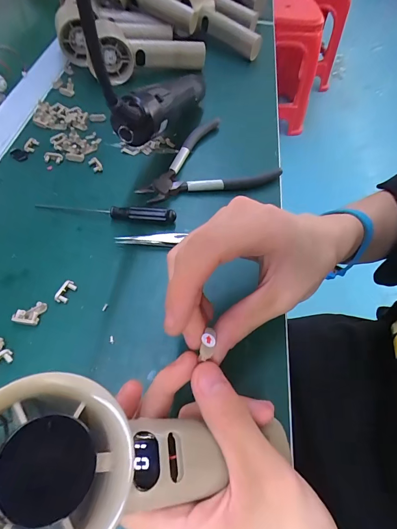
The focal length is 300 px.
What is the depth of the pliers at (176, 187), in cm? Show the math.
Edges: (135, 191), (281, 173)
Physical span across the view ≈ 15.7 cm
Span in the image = √((281 − 135)² + (191 − 173)²) = 147 px
Distance from the camera = focal length × physical span ÷ span in the image = 300 × 15.7 ÷ 147 = 32.0 cm
